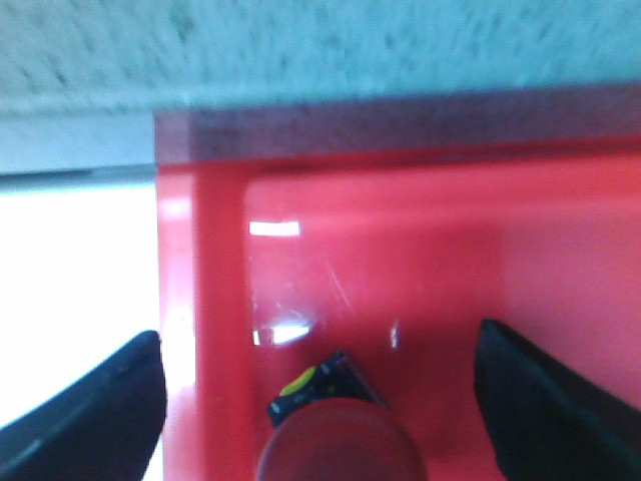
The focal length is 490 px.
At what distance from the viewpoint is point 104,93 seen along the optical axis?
3.73 inches

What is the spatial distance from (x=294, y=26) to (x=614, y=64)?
0.061 m

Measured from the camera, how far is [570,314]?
0.181 meters

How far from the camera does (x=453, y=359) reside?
179 millimetres

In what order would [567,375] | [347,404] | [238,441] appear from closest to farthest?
[567,375] → [347,404] → [238,441]

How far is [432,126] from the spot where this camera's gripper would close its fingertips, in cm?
6.4

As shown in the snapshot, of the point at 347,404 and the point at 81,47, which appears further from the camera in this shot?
the point at 347,404

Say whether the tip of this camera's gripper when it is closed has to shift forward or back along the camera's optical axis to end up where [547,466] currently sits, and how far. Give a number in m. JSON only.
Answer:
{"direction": "back", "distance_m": 0.032}

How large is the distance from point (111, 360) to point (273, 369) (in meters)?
0.089

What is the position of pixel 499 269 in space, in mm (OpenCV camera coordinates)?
(65, 14, 182)

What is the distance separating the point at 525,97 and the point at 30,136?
108mm

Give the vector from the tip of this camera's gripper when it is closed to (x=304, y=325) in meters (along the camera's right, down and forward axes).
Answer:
(-0.007, 0.003, 0.064)

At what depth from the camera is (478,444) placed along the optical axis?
176 mm

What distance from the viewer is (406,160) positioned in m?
0.180

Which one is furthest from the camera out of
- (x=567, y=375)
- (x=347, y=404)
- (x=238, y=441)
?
(x=238, y=441)

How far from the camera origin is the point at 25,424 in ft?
0.251

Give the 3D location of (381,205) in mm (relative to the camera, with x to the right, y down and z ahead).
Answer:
(22, -9, 183)

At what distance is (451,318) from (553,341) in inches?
1.48

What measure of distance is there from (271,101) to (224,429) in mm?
124

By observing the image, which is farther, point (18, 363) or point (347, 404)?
point (18, 363)

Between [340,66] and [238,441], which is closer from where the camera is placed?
[340,66]

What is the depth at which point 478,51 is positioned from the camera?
94 millimetres

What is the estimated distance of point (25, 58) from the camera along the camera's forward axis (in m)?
0.095

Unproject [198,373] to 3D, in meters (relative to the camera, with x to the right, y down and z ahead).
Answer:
(-0.041, 0.047, 0.163)

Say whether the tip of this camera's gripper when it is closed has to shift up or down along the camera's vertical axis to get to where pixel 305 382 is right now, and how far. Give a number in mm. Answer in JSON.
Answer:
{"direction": "down", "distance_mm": 19}

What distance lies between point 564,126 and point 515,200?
53 mm

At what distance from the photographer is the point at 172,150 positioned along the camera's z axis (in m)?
0.138
